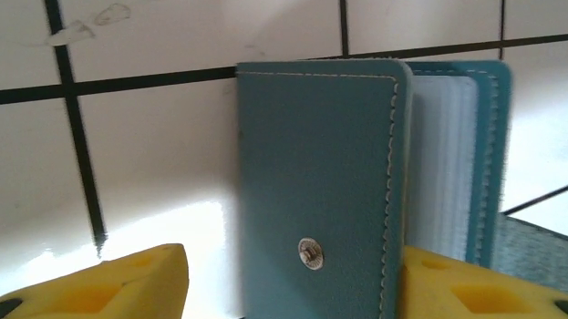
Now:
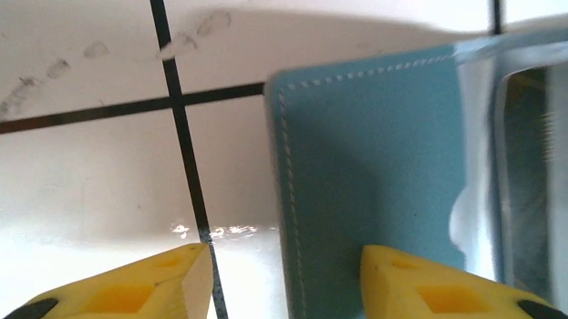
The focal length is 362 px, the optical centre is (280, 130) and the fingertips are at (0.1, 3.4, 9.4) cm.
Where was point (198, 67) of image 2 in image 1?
[94, 56]
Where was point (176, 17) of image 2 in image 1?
[72, 5]
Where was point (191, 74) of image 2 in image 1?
[86, 62]
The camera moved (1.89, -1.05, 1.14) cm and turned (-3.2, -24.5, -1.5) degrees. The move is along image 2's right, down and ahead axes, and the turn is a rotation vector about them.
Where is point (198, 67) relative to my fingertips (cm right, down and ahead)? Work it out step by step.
In image 1: (94, 56)
Lens distortion: small
Corrected for the turn = (94, 56) rotated by (3.2, 24.5, 1.5) degrees = (264, 41)
Shift in x = 264 - 198 = 66 px
Pixels from centre = 264 - 280 = -16 px
Depth = (focal length × move right - pixels from centre × move ahead) / shift = (362 × 1.89 - (-16) × 1.14) / 66 = (684.18 - (-18.24)) / 66 = 702.42 / 66 = 10.6 cm
Right of the camera = (x - centre x) × depth / focal length = (198 - 280) × 10.6 / 362 = -2.4 cm
Down from the camera = (y - centre y) × depth / focal length = (67 - 130) × 10.6 / 362 = -1.8 cm
Offset = (right, down, depth) - fingertips = (-2.4, -1.8, 10.6) - (0.1, 3.4, 9.4) = (-2.5, -5.2, 1.2) cm
Is that point where the fingertips would close? no
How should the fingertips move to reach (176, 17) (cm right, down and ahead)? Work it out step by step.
In image 1: (72, 5)
Lens distortion: small
Corrected for the turn = (72, 5) rotated by (3.2, 24.5, 1.5) degrees = (247, -3)
Shift in x = 247 - 176 = 71 px
Pixels from centre = 247 - 280 = -33 px
Depth = (focal length × move right - pixels from centre × move ahead) / shift = (362 × 1.89 - (-33) × 1.14) / 71 = (684.18 - (-37.62)) / 71 = 721.8 / 71 = 10.2 cm
Right of the camera = (x - centre x) × depth / focal length = (176 - 280) × 10.2 / 362 = -2.9 cm
Down from the camera = (y - centre y) × depth / focal length = (17 - 130) × 10.2 / 362 = -3.2 cm
Offset = (right, down, depth) - fingertips = (-2.9, -3.2, 10.2) - (0.1, 3.4, 9.4) = (-3.0, -6.6, 0.8) cm
Is that point where the fingertips would close? no
